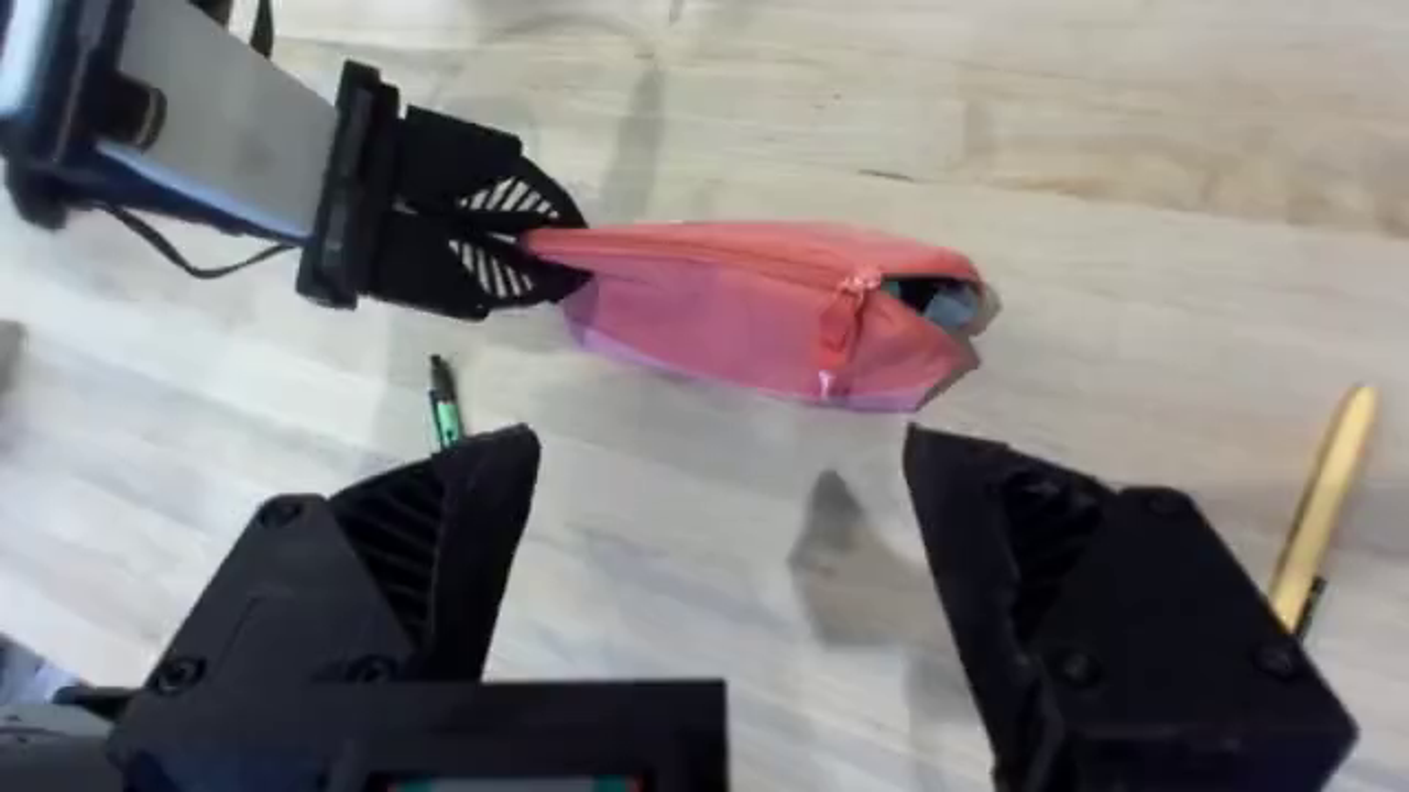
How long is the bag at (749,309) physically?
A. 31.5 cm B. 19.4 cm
B. 19.4 cm
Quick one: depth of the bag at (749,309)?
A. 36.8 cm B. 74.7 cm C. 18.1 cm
A. 36.8 cm
